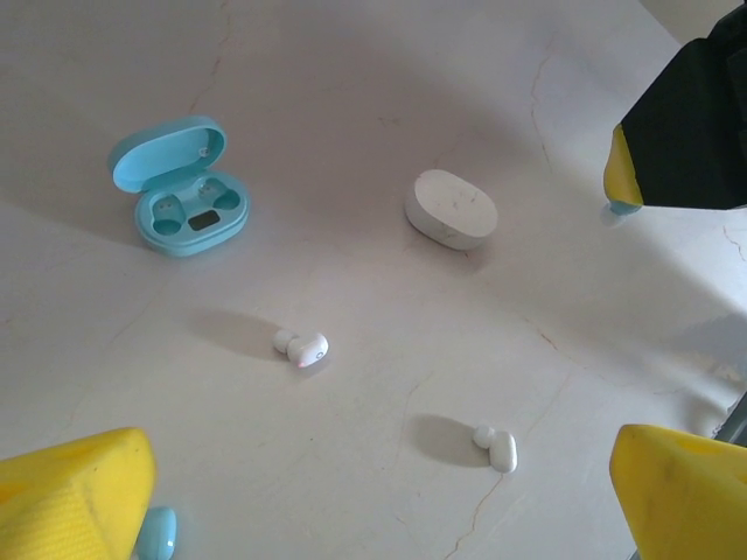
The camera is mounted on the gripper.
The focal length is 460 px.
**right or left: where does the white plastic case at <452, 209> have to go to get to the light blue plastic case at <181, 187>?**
left

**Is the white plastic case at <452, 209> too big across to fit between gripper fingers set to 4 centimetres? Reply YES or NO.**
YES

